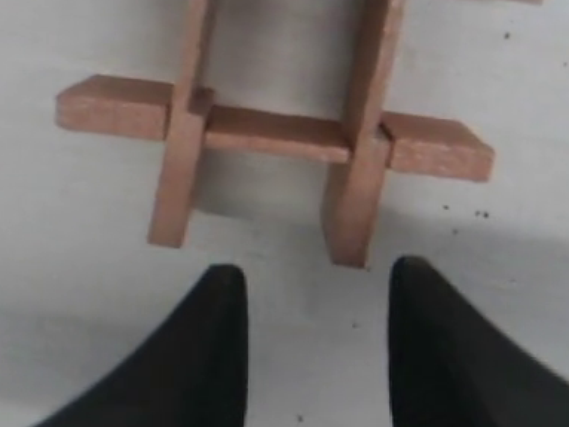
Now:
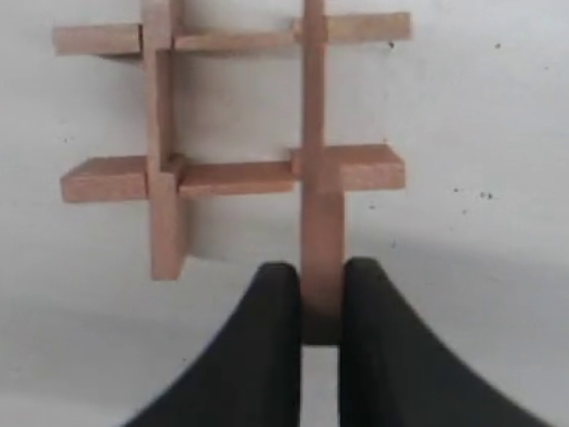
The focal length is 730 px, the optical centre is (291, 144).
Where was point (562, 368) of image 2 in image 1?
out of view
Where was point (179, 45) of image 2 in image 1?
moved
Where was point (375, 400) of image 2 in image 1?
on the gripper
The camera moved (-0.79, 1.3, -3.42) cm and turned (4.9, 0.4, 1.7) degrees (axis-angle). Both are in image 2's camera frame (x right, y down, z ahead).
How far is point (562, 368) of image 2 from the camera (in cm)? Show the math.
Same point in image 1: out of view, so can't triangulate
Depth by eye ≈ 19.5 cm
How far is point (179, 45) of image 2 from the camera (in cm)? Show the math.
Same point in image 1: it moved, so can't triangulate
Depth by eye ≈ 16.0 cm
